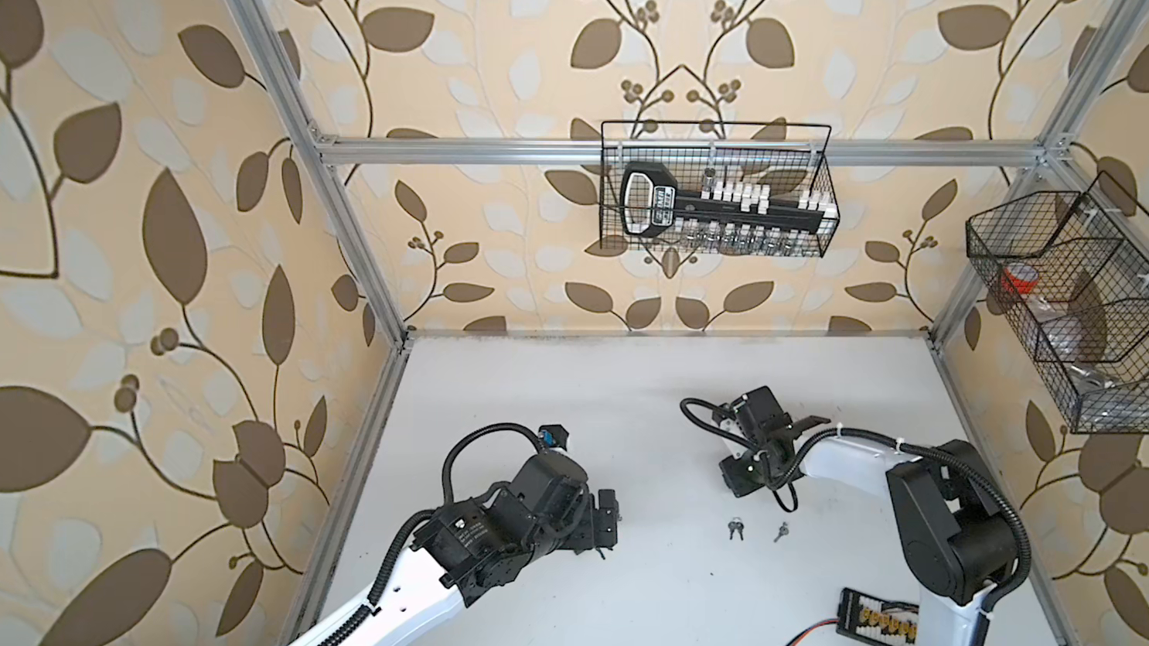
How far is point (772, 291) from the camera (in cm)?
118.7
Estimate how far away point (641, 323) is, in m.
1.256
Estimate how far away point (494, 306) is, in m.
1.211
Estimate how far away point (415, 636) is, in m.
0.478
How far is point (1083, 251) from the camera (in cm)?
82.7
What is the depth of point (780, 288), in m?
1.181
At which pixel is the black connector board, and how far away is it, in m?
(882, 623), 0.828 m
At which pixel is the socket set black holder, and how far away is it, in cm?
(737, 209), 84.6 cm
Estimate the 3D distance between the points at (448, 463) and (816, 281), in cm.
82.9
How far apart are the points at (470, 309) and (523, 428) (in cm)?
62.5
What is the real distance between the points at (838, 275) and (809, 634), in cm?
68.4
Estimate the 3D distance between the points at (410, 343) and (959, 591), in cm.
110.8
